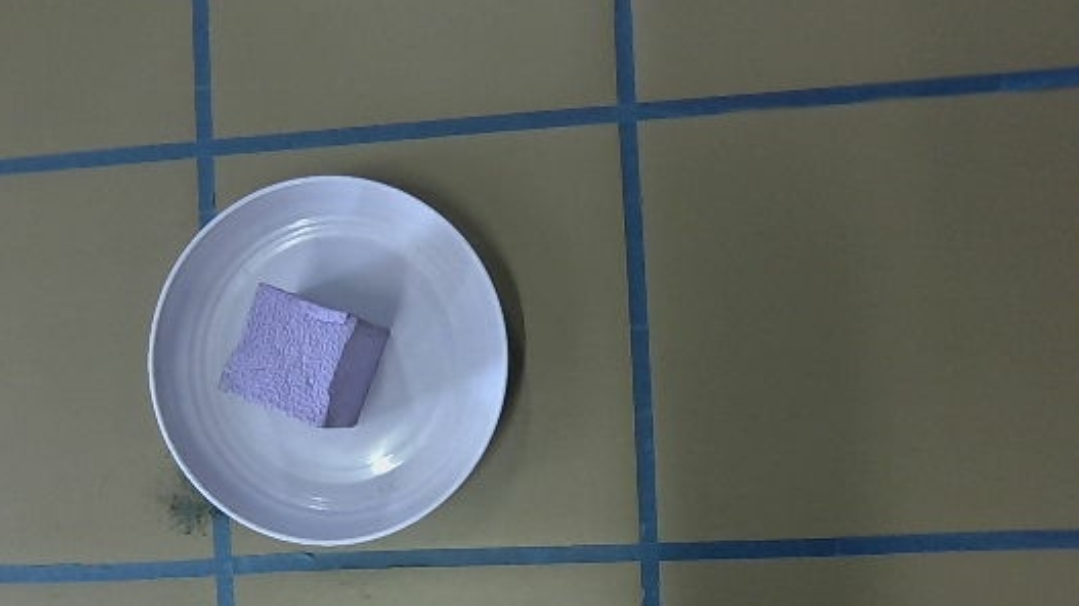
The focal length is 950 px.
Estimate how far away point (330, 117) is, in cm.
53.4
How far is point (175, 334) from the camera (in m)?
0.525
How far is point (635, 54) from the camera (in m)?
0.513
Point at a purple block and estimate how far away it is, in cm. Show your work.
Pixel: (306, 359)
Edges: (243, 336), (369, 383)
Apparent size = sqrt((369 - 243)^2 + (383 - 336)^2) = 134 px
Actual size: about 7.2 cm
Distance from the camera = focal length * actual size / apparent size = 950 * 7.2 / 134 = 51.0 cm
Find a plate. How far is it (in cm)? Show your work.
Pixel: (351, 242)
Edges: (328, 177), (328, 543)
Apparent size = 543 - 177 = 366 px
Actual size: about 19.8 cm
Distance from the camera = focal length * actual size / apparent size = 950 * 19.8 / 366 = 51.4 cm
